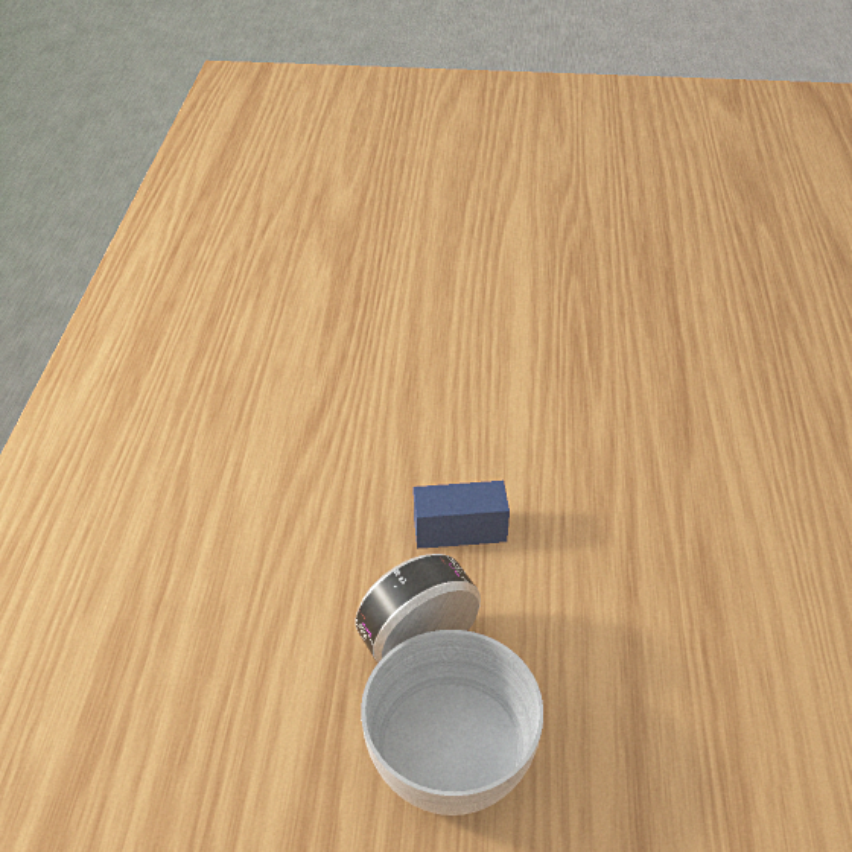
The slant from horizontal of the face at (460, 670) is 72°.
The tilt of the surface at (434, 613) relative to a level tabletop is 90°.
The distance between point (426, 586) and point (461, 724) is 0.100 metres.
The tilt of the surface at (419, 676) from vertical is 18°.
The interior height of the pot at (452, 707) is 0.050 metres.
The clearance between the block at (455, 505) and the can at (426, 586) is 0.055 metres.
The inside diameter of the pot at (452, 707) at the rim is 0.109 metres.
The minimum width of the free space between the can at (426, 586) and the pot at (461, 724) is 0.005 metres.
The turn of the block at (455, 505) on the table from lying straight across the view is 5°.
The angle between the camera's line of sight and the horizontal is 45°.
